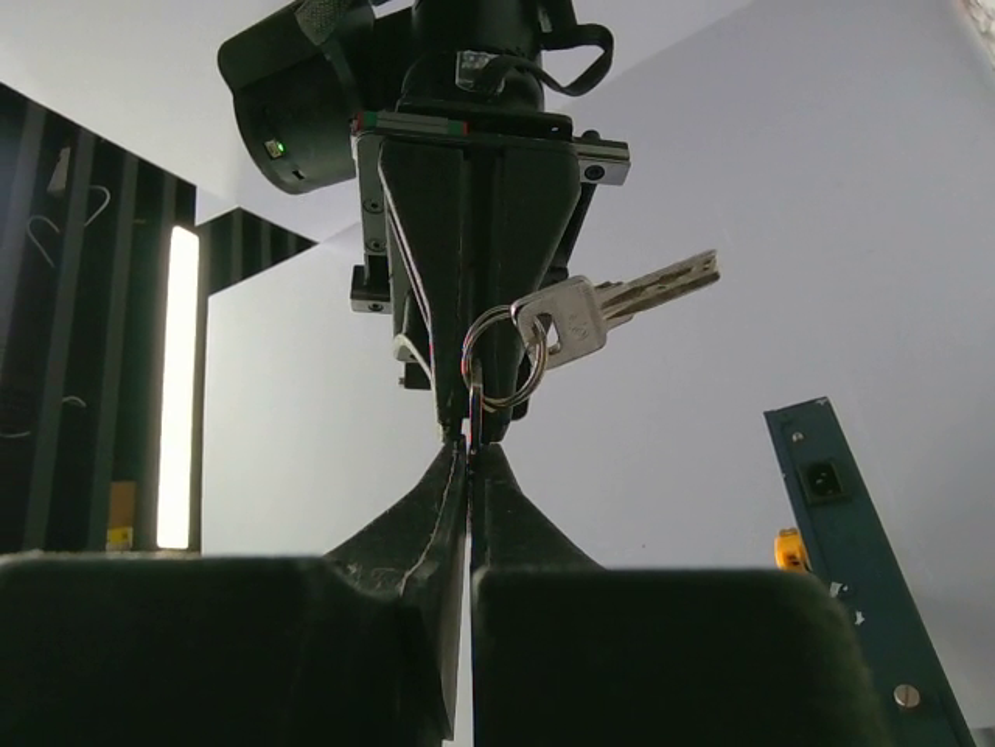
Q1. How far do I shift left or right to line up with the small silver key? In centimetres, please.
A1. 2.4 centimeters to the right to line up with the small silver key.

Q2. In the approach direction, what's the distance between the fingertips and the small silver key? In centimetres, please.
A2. Around 1.6 centimeters forward.

